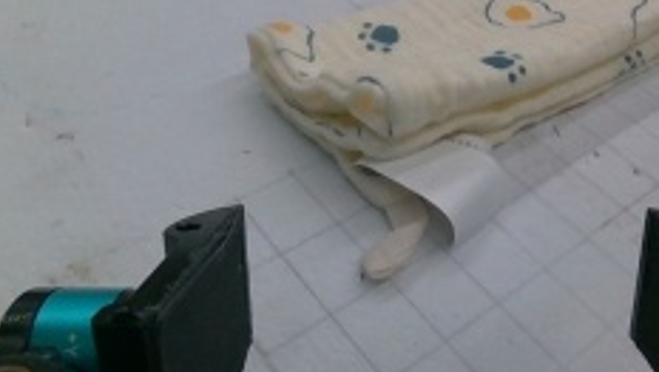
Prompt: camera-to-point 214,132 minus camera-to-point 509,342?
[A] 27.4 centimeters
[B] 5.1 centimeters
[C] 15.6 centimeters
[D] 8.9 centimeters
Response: [B]

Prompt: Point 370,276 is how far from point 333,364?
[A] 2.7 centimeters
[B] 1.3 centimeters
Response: [A]

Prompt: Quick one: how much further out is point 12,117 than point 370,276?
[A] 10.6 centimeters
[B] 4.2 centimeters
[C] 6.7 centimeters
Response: [B]

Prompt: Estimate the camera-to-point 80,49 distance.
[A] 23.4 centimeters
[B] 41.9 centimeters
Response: [A]

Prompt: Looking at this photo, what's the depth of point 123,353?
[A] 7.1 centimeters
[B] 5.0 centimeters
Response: [A]

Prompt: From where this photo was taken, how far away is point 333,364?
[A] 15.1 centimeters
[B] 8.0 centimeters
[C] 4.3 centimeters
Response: [A]

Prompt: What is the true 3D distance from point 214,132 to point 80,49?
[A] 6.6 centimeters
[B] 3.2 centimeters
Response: [A]

